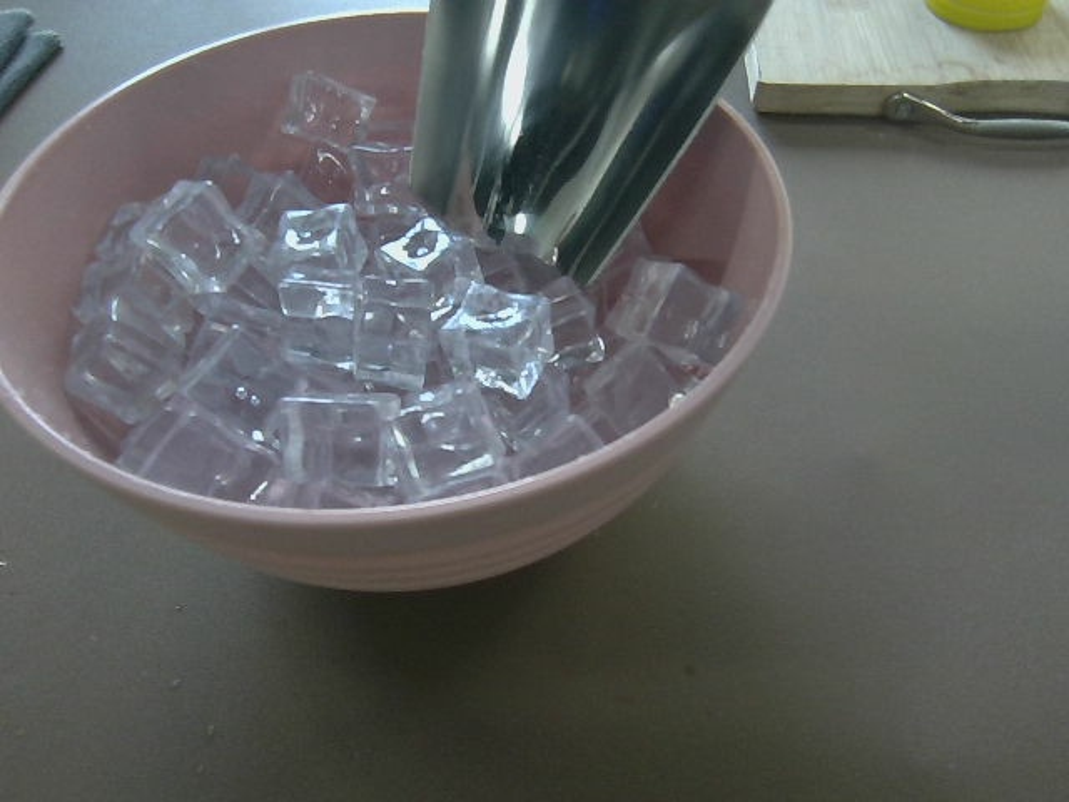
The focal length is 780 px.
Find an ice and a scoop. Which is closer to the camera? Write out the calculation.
Ice: at (328, 112), depth ≈ 25.6 cm
Scoop: at (558, 109), depth ≈ 20.3 cm
Depths: 20.3 < 25.6
Answer: scoop
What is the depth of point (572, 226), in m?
0.223
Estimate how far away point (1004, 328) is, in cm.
29.7
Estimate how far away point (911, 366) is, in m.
0.289
